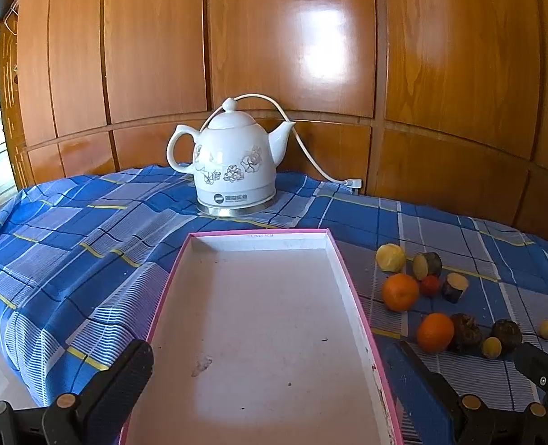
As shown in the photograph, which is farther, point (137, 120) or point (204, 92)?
point (137, 120)

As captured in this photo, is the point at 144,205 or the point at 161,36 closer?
the point at 144,205

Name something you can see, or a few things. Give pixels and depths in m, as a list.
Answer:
- tray (355,309): 0.243 m
- kettle (232,167): 0.441 m

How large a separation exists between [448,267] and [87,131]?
1078 mm

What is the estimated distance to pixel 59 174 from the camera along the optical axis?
3.044ft

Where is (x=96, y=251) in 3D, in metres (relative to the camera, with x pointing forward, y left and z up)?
(0.374, 0.281, -0.038)

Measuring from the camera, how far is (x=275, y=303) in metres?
0.28

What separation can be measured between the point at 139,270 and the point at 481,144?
67.1 centimetres

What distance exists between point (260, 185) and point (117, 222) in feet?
0.87

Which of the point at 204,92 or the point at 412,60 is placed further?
the point at 204,92

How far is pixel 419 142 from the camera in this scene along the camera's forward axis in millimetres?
511

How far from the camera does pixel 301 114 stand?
1.887 ft

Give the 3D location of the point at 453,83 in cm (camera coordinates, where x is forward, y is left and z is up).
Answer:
(42.3, -36.0, 29.6)

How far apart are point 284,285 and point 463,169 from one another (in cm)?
48.2

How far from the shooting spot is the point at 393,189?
57.5 cm

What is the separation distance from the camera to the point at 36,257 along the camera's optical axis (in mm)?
375

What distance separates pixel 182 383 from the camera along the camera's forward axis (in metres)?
0.20

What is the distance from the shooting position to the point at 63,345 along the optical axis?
0.21 meters
